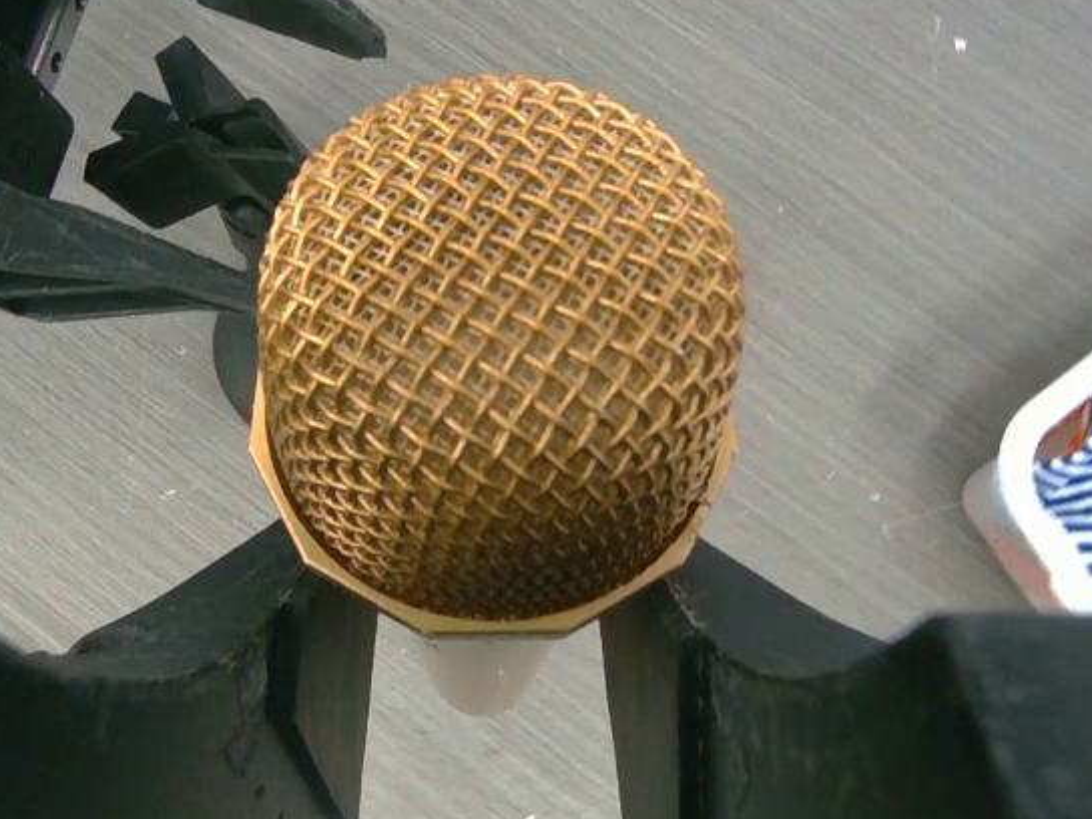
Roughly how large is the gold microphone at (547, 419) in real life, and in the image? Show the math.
Real size ≈ 5.6 cm
Opposite edges: (322, 147), (672, 571)
Apparent size = √((672 − 322)² + (571 − 147)²) = 550 px
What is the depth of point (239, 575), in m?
0.092
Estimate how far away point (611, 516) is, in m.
0.082
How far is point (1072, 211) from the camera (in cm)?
49.8
